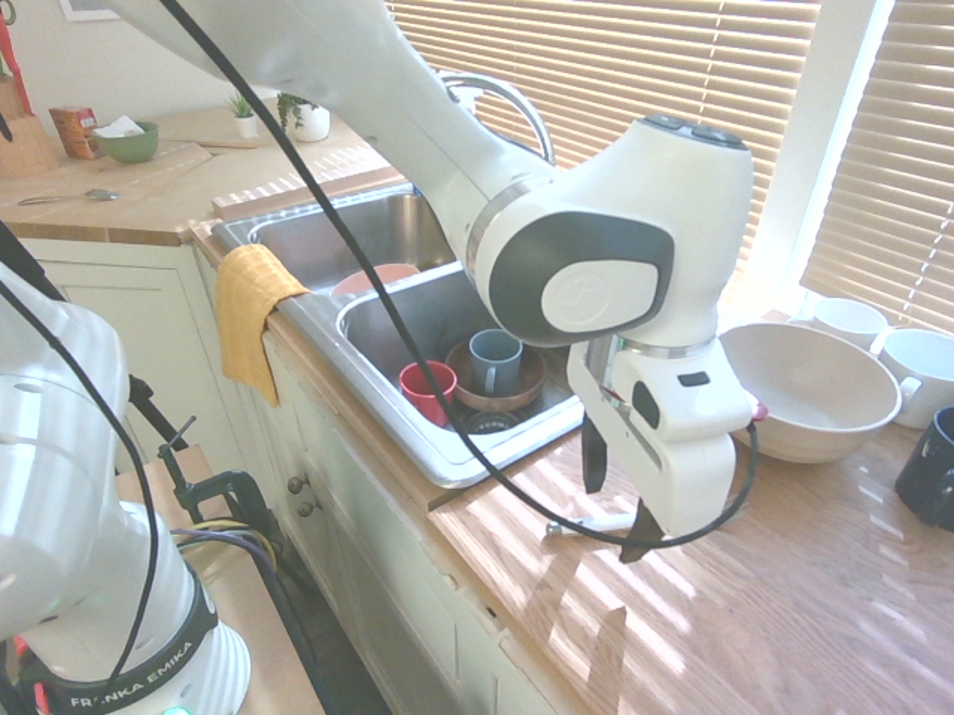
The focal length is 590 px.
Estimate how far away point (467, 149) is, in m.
0.393
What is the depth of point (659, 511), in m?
0.409
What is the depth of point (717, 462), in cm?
37.7
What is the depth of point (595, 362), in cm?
42.5
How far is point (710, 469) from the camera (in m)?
0.376
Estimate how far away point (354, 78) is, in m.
0.328
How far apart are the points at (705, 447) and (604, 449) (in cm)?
16.9
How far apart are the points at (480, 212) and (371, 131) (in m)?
0.084
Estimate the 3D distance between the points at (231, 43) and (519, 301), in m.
0.179
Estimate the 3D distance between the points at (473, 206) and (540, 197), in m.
0.058
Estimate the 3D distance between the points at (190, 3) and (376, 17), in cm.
11.2
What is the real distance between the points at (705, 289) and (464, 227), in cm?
15.6
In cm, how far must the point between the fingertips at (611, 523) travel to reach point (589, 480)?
4.4
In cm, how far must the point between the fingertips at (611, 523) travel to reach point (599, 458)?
6.0
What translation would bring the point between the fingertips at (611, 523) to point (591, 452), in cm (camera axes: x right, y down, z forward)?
-1.9, -6.5, 0.1
